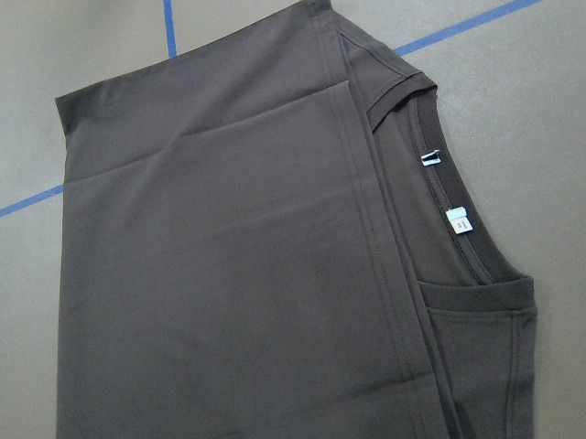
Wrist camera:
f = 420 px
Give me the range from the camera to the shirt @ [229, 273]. About 35.2 centimetres
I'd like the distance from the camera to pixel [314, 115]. About 37.8 centimetres
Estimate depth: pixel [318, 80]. About 39.0 centimetres
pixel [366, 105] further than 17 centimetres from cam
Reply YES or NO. YES
